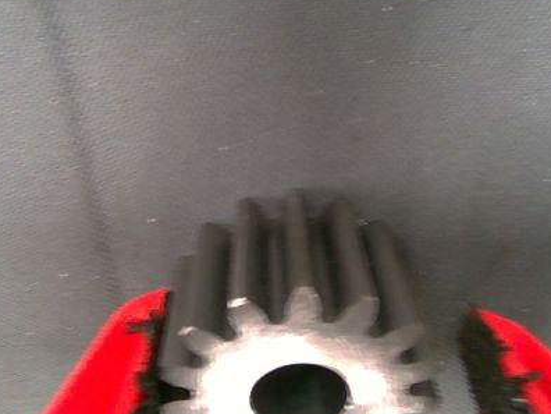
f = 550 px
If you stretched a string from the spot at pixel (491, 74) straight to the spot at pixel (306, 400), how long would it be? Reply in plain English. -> That's roughly 5.8 cm.
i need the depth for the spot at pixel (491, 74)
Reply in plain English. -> The depth is 8.2 cm.
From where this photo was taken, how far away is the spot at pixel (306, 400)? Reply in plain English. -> The camera is 8.7 cm from the spot at pixel (306, 400).
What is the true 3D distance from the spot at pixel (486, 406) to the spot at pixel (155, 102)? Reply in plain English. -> Around 6.9 cm.
